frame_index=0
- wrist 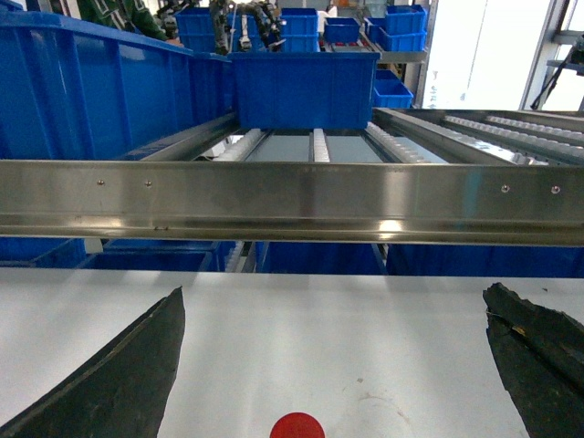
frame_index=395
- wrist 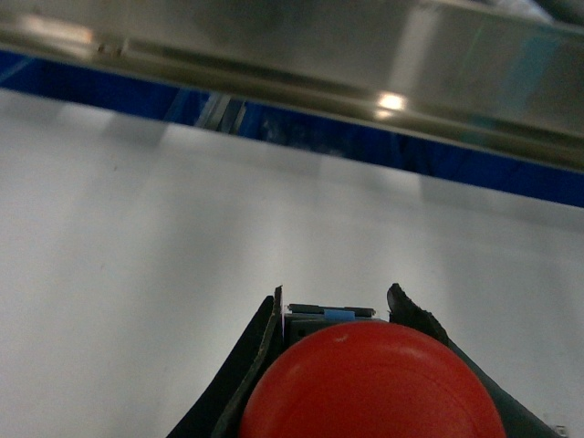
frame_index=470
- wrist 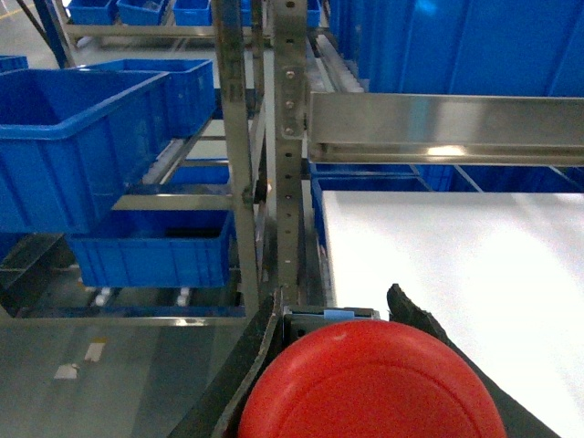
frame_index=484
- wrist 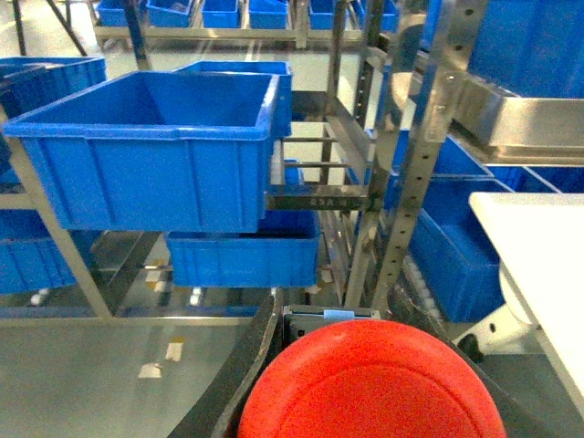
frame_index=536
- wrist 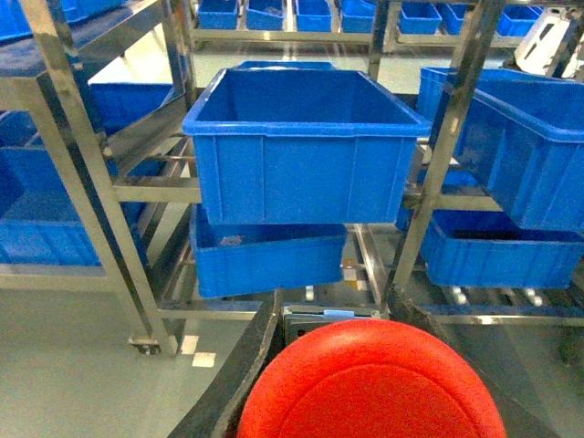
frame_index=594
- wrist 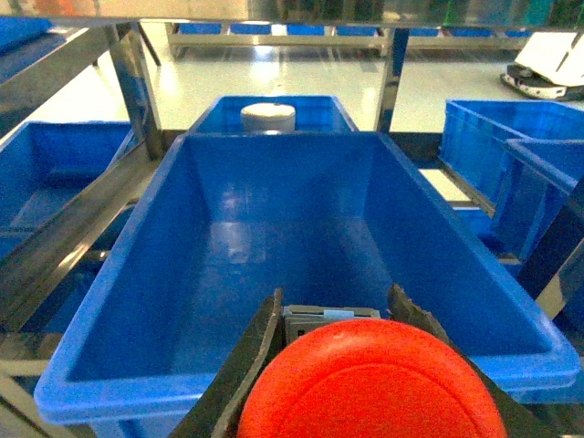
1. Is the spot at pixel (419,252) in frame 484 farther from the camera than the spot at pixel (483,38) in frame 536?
Yep
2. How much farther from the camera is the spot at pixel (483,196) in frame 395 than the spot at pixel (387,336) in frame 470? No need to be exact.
324 millimetres
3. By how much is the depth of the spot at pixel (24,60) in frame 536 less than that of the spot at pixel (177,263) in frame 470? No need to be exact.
339 millimetres
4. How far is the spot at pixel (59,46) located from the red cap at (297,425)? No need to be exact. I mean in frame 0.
440 millimetres
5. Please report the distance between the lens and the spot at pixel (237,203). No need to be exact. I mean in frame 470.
722 millimetres
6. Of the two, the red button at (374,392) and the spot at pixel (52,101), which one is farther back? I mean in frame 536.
The spot at pixel (52,101)
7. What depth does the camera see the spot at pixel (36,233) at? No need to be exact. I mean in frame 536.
879 millimetres
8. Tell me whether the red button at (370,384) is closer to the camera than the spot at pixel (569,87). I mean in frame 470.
Yep
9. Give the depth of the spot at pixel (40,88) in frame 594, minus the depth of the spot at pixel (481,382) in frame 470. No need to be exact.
560 millimetres
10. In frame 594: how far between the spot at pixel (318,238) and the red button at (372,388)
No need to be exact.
609 millimetres
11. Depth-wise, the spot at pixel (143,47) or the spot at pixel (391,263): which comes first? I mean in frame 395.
The spot at pixel (143,47)
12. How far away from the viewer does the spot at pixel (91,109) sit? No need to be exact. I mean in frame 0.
451 millimetres
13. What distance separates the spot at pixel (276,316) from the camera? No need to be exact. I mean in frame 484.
78 millimetres
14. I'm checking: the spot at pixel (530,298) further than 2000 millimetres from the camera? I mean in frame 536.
Nope
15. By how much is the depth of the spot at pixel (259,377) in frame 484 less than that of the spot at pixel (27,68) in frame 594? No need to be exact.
524 millimetres
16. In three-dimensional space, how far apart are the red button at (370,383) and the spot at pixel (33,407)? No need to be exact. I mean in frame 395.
259 millimetres
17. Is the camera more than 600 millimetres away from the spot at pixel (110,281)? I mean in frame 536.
Yep
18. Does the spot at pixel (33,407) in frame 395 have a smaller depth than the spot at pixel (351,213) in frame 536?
Yep
